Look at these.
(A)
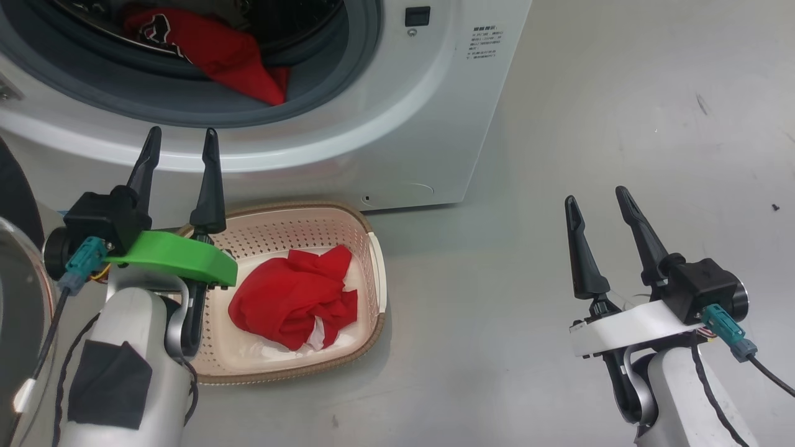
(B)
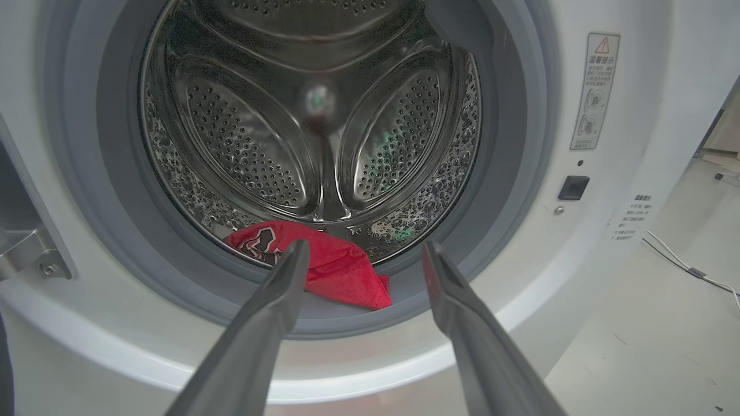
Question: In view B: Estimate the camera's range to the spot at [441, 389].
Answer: 32.3 centimetres

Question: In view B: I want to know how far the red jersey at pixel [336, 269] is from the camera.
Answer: 28.3 centimetres

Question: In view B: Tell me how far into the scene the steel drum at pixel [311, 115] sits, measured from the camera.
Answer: 49.6 centimetres

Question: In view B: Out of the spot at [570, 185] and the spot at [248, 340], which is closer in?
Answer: the spot at [248, 340]

